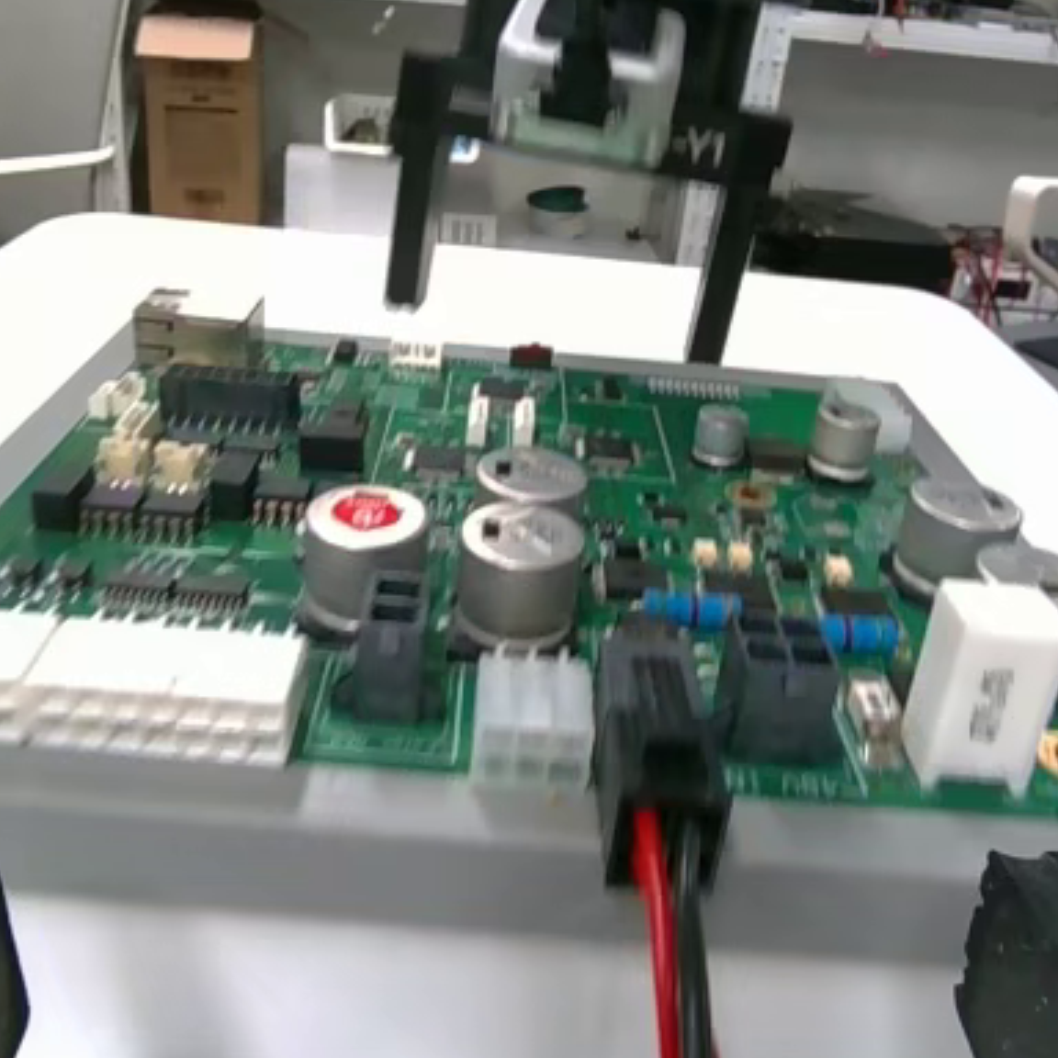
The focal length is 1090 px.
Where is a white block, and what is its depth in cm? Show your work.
Position in the image: (984, 681)
Endpoints: (962, 777), (1014, 589)
Span in pixels = sqrt((1014 - 962)**2 + (777 - 589)**2) = 195 px
Real span ~ 2.5 cm
Distance from the camera = focal length * real span / span in pixels = 1090 * 2.5 / 195 = 14.0 cm
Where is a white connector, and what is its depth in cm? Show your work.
Position in the image: (522, 720)
Endpoints: (533, 657), (533, 786)
Span in pixels = 786 - 657 = 129 px
Real span ~ 1.6 cm
Distance from the camera = focal length * real span / span in pixels = 1090 * 1.6 / 129 = 13.5 cm
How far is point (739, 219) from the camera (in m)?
0.321
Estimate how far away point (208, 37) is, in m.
2.408
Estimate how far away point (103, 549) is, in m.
0.174
